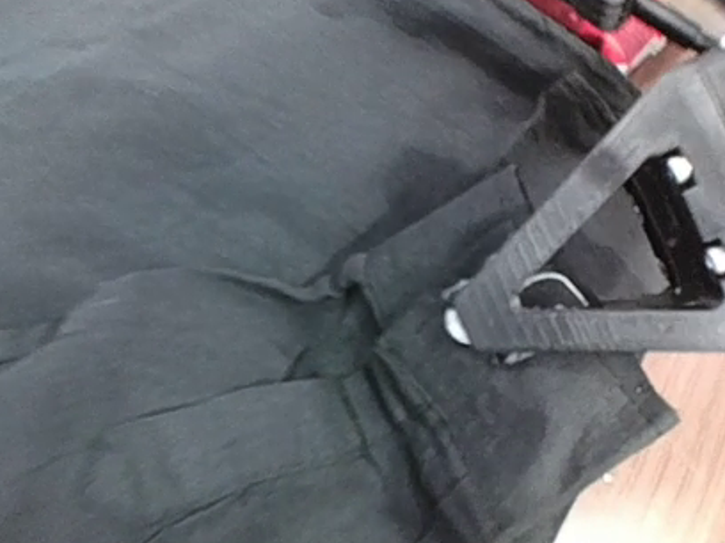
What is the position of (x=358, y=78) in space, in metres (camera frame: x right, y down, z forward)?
(-0.002, -0.087, 0.263)

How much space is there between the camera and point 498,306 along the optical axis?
0.473 ft

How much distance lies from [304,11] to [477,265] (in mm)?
179

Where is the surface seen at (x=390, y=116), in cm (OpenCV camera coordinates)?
(1.2, -6.7, 25.2)

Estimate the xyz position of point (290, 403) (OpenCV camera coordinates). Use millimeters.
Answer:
(-21, 38, 170)

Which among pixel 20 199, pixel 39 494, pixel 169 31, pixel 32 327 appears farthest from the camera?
pixel 169 31

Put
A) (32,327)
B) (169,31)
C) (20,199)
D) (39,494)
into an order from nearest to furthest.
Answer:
(39,494)
(32,327)
(20,199)
(169,31)

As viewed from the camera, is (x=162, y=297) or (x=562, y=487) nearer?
(x=562, y=487)

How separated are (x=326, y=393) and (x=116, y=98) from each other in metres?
0.16

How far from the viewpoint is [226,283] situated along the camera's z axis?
0.625 ft

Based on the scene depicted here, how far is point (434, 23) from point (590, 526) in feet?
0.78

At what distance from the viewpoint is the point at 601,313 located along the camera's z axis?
0.13 m

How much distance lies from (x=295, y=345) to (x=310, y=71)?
0.14m

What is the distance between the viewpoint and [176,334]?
0.580 ft

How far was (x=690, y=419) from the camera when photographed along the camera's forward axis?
205mm

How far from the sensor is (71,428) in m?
0.15

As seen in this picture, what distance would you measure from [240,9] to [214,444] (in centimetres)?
22.4

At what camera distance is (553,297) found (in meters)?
0.15

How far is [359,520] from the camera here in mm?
153

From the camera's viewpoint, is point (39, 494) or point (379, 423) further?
point (379, 423)

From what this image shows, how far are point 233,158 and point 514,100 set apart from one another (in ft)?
0.45

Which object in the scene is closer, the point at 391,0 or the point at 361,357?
the point at 361,357

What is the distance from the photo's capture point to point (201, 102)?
239 millimetres
